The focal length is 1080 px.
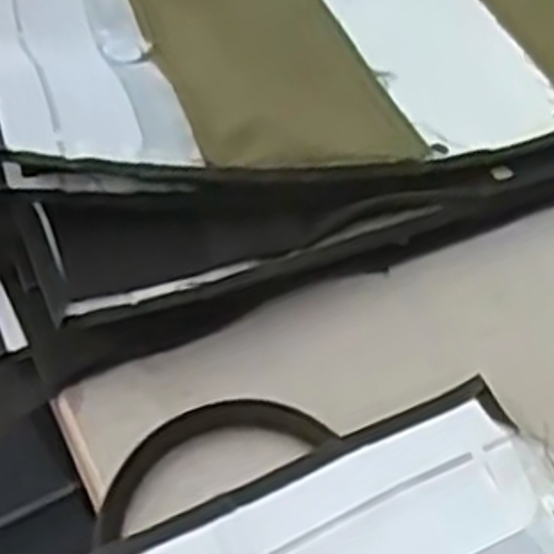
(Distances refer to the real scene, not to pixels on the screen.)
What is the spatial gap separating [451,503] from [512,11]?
0.346 m

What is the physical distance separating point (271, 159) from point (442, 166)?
9.1 centimetres

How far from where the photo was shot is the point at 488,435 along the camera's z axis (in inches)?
17.90

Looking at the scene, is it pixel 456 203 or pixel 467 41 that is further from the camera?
pixel 467 41

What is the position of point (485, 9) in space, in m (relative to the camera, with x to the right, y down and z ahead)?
(0.126, -0.163, 0.642)

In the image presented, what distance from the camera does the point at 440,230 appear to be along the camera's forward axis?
0.556 metres

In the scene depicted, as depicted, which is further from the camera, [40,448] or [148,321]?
[40,448]

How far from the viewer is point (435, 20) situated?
637mm

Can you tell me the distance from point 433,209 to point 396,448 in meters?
0.142

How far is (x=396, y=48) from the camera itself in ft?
2.038

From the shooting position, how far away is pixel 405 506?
0.436m

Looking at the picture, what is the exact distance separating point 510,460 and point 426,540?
4.9 cm

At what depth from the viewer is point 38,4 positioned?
22.21 inches

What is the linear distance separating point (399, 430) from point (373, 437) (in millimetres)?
12

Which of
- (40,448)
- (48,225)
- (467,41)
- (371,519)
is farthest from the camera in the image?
(40,448)

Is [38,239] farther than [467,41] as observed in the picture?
No

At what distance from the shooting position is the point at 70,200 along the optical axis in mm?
498

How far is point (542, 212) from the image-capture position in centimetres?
56.7

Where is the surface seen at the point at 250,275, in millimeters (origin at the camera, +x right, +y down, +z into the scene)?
(-12, -1, 511)

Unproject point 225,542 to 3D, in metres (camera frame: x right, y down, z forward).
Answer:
(-0.019, 0.103, 0.438)

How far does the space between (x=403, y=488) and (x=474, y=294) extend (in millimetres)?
128

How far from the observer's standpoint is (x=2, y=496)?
155.4 cm

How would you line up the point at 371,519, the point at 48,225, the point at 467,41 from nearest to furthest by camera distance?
1. the point at 371,519
2. the point at 48,225
3. the point at 467,41
